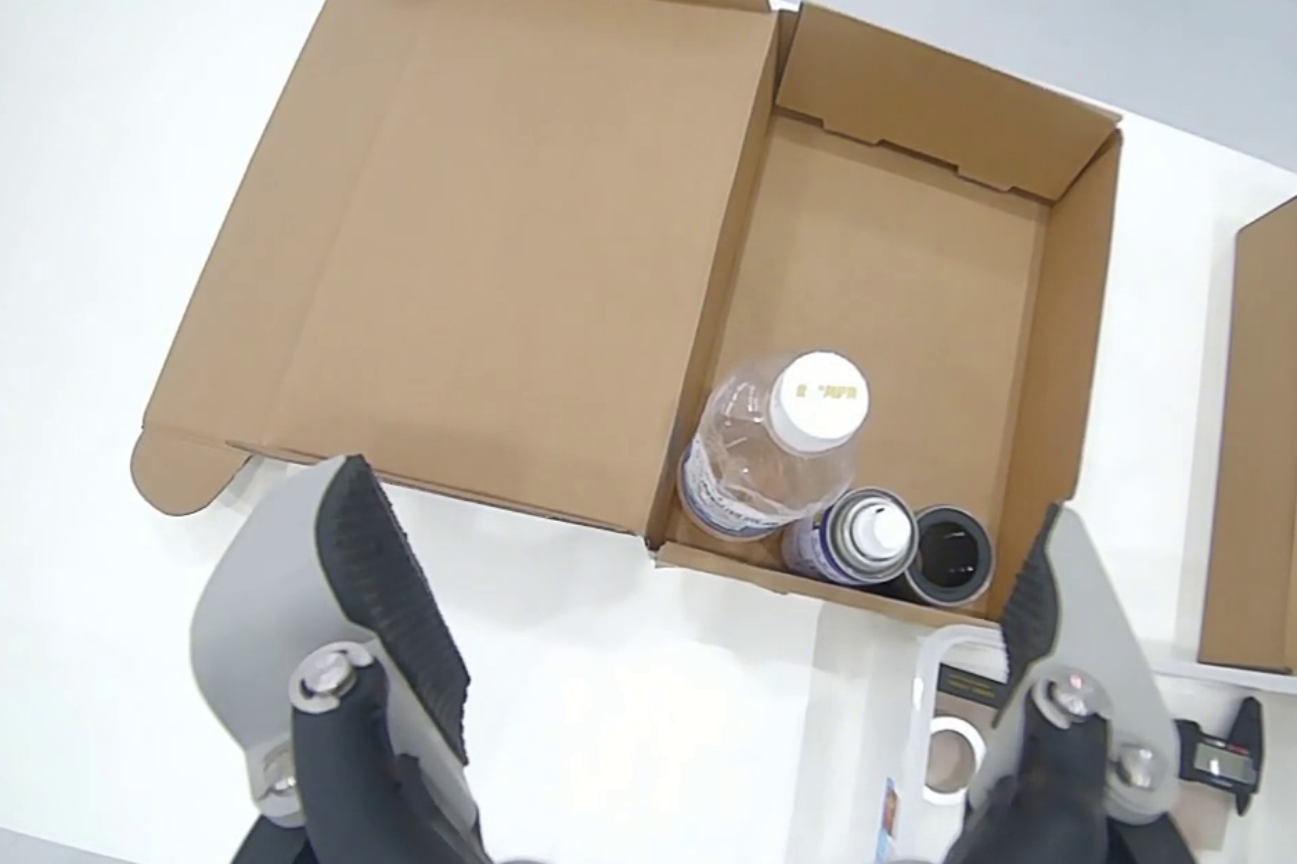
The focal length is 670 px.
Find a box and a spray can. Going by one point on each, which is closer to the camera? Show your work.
Box: at (552, 176), depth ~ 35.5 cm
Spray can: at (867, 537), depth ~ 29.8 cm
Depths: 29.8 < 35.5
Closer to the camera: spray can
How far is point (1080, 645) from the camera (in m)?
0.093
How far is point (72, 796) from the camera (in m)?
0.319
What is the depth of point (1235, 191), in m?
0.482
